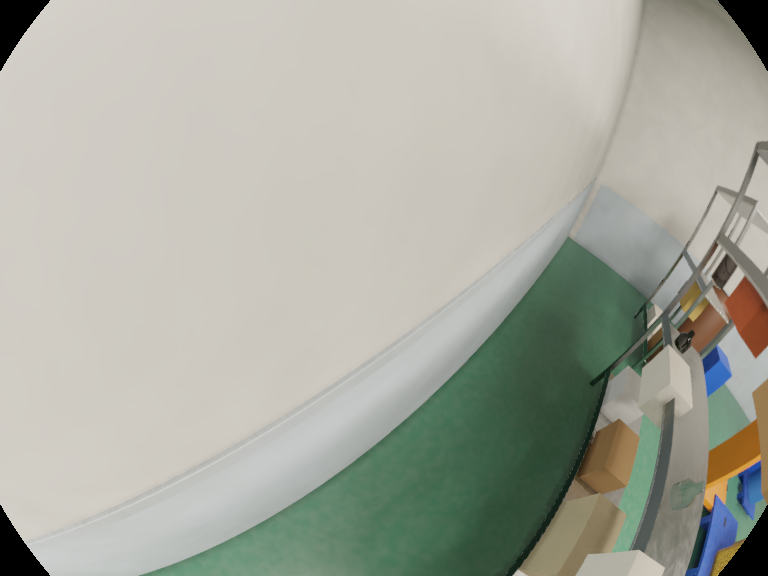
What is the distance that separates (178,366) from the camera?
0.449 ft

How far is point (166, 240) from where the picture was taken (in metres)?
0.096

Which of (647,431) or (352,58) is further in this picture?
(647,431)

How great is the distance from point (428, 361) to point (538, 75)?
2.052ft

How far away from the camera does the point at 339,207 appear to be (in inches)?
6.53

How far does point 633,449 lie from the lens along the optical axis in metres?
0.692

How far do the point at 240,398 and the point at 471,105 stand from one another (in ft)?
1.101

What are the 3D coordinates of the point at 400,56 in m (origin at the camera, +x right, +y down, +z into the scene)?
(0.010, -0.139, 0.117)

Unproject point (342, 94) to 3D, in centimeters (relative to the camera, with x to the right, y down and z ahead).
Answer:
(-2.2, -10.3, 11.4)

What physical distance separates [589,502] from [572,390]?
3.100 ft

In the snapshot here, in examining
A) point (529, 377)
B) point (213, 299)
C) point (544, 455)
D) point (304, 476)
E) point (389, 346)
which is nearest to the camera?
point (213, 299)

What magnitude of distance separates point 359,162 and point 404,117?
46 millimetres

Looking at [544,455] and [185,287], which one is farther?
[544,455]

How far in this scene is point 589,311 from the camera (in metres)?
1.933

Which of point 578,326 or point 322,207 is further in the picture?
point 578,326

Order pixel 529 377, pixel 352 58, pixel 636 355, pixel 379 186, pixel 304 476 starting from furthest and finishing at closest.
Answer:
pixel 636 355 > pixel 529 377 > pixel 304 476 > pixel 379 186 > pixel 352 58

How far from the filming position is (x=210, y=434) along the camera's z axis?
200 millimetres

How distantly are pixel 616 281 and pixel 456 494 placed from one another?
10.337 feet

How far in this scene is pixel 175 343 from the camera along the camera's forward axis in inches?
5.02

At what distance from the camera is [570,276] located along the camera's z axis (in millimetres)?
2288

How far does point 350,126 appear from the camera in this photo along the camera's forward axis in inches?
5.18

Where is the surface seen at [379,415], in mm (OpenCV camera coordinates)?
(-12, 342, 657)

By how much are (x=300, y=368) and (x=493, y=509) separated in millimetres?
1262
